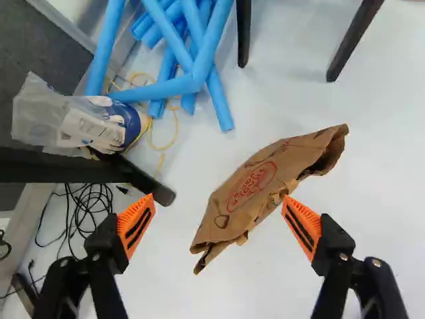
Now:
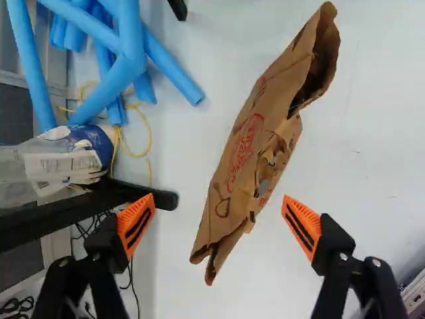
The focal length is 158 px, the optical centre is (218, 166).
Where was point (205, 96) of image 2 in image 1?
[234, 128]
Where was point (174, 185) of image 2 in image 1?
[175, 186]
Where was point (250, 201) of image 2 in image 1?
[250, 223]
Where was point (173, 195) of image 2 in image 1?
[172, 193]
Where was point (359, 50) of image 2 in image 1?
[357, 147]
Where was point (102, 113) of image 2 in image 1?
[143, 102]
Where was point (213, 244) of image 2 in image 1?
[211, 243]
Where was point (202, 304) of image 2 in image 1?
[151, 304]
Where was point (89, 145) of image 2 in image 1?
[122, 122]
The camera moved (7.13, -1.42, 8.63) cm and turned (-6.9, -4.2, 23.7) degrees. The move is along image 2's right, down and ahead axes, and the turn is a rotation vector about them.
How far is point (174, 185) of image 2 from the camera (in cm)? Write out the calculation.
In image 1: (175, 186)
Lens distortion: small
Without the rotation = (175, 186) rotated by (6.9, 4.2, -23.7) degrees = (195, 180)
Shift in x = 195 - 174 = 21 px
Pixels from centre = 195 - 218 = -23 px
Depth = (focal length · move right - pixels from centre · move ahead) / shift = (158 · 7.13 - (-23) · 8.63) / 21 = (1126.54 - (-198.49)) / 21 = 1325.03 / 21 = 63.1 cm
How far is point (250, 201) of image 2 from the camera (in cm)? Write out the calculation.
In image 1: (250, 223)
Lens distortion: small
Without the rotation = (250, 223) rotated by (6.9, 4.2, -23.7) degrees = (277, 184)
Shift in x = 277 - 250 = 27 px
Pixels from centre = 277 - 218 = 59 px
Depth = (focal length · move right - pixels from centre · move ahead) / shift = (158 · 7.13 - 59 · 8.63) / 27 = (1126.54 - 509.17) / 27 = 617.37 / 27 = 22.9 cm
